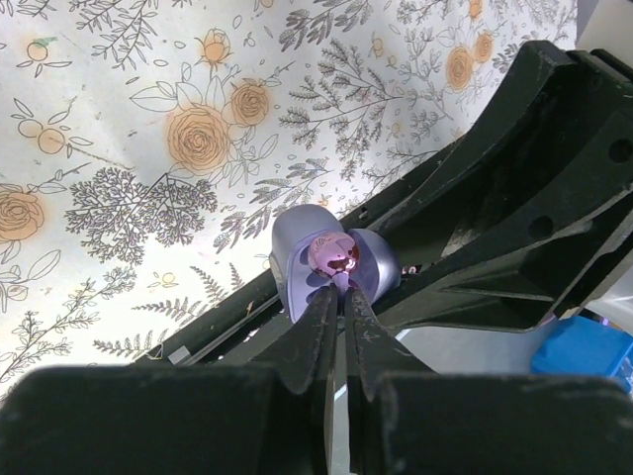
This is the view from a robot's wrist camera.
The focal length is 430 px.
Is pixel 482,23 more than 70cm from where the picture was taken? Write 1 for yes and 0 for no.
0

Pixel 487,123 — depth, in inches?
7in

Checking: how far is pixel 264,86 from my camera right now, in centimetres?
29cm

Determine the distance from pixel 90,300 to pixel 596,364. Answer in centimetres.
69cm

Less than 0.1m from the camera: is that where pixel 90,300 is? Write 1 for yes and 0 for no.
0

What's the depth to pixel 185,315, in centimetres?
30cm

